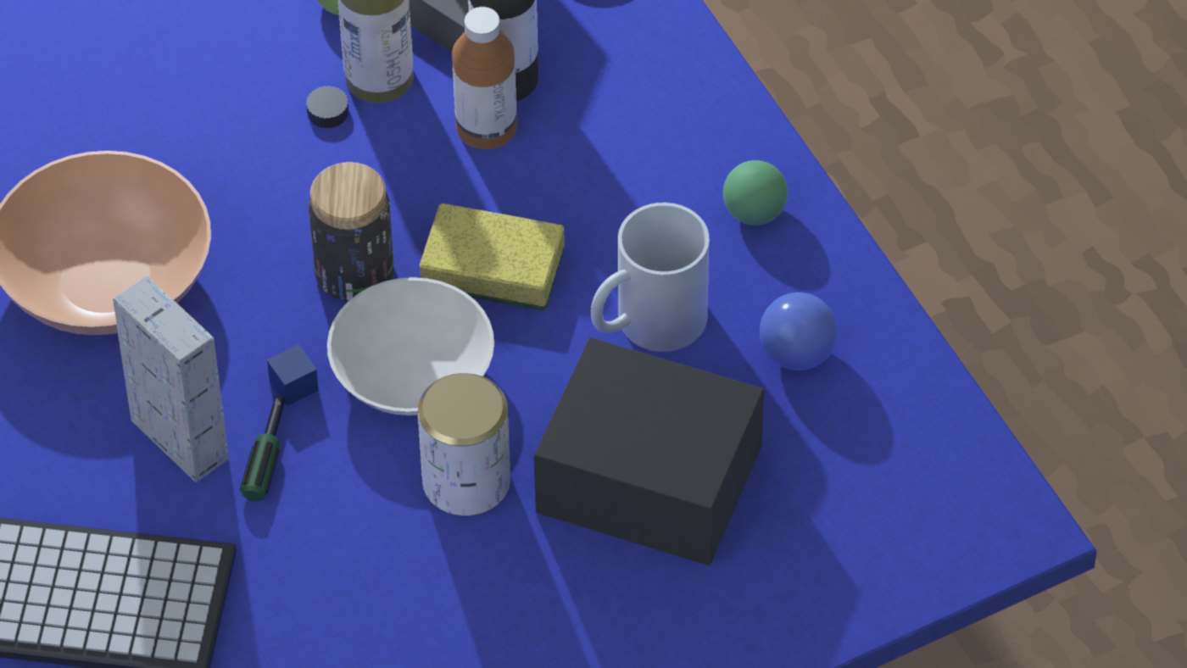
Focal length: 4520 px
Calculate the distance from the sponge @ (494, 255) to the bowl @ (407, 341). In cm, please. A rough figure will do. 11 cm
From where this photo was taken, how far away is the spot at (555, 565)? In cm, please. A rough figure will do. 376 cm
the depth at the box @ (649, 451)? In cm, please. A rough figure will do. 372 cm
